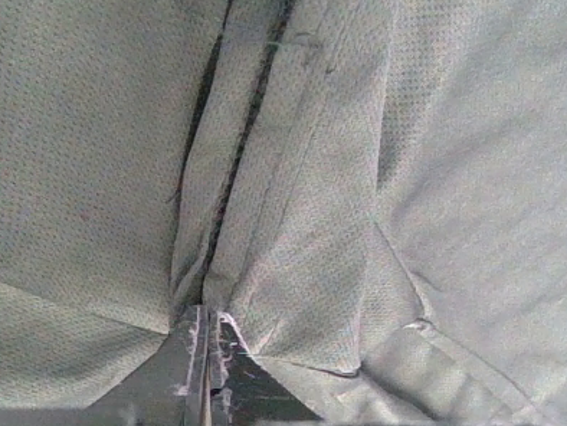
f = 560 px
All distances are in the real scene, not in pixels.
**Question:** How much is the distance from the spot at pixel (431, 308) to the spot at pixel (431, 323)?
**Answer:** 0.9 centimetres.

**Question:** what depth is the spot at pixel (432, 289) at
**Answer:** 19.9 centimetres.

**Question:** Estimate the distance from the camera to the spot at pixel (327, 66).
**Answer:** 13.4 centimetres.

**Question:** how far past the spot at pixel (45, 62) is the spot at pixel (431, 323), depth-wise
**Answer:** 9.1 centimetres.

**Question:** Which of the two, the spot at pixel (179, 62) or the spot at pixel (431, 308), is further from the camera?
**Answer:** The spot at pixel (431, 308).

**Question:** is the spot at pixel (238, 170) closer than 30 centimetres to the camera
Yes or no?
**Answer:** Yes.

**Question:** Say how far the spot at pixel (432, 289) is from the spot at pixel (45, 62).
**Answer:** 14.3 centimetres.

